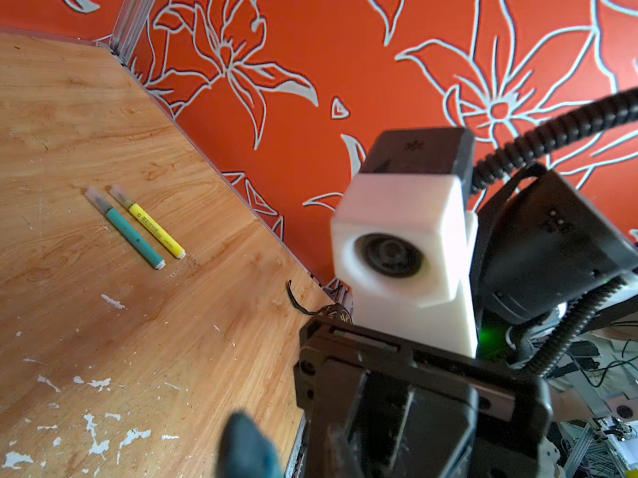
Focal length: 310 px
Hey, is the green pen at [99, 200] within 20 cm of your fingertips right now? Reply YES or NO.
NO
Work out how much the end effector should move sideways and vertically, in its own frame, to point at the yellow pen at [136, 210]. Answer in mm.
left by 212, down by 46
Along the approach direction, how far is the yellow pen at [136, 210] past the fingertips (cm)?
37.8
